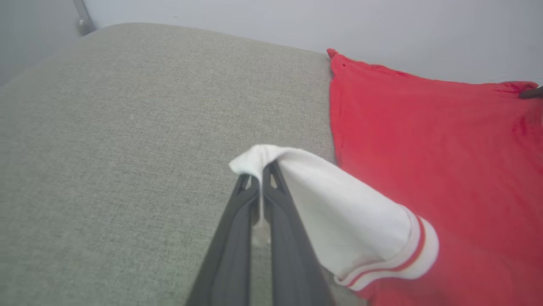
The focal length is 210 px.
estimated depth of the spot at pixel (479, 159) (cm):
22.4
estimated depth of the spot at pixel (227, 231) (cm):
6.3
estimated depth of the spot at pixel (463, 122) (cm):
26.7
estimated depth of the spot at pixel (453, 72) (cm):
55.2
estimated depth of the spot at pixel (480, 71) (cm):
53.5
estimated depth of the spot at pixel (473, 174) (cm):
20.9
